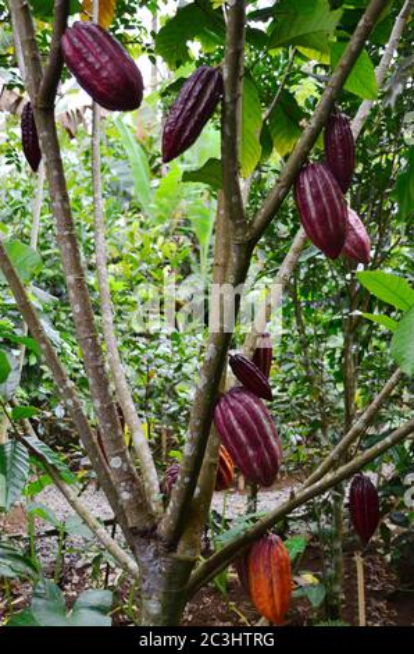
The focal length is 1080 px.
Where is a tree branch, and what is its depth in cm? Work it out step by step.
Location: (111, 330)
Endpoints: (95, 102), (156, 514)
Apparent span = √((156 − 95)² + (514 − 102)²) = 416 px
Real span ≈ 90.7 cm
Distance from the camera = focal length × real span ÷ apparent span = 1080 × 90.7 ÷ 416 = 235.5 cm
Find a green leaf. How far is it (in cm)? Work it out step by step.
Location: (250, 128)
Endpoints: (247, 176), (250, 77)
Apparent span = √((250 − 247)² + (176 − 77)²) = 99 px
Real span ≈ 19.0 cm
Distance from the camera = focal length × real span ÷ apparent span = 1080 × 19.0 ÷ 99 = 207.3 cm
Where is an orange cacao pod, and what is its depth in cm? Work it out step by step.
Location: (270, 578)
Endpoints: (267, 536), (274, 624)
Apparent span = √((274 − 267)² + (624 − 536)²) = 88 px
Real span ≈ 17.4 cm
Distance from the camera = focal length × real span ÷ apparent span = 1080 × 17.4 ÷ 88 = 213.5 cm
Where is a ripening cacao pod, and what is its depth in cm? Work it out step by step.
Location: (249, 434)
Endpoints: (229, 391), (270, 484)
Apparent span = √((270 − 229)² + (484 − 391)²) = 102 px
Real span ≈ 17.9 cm
Distance from the camera = focal length × real span ÷ apparent span = 1080 × 17.9 ÷ 102 = 189.5 cm
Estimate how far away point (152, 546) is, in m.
2.01
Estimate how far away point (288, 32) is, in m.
1.89
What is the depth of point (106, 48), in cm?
176.6
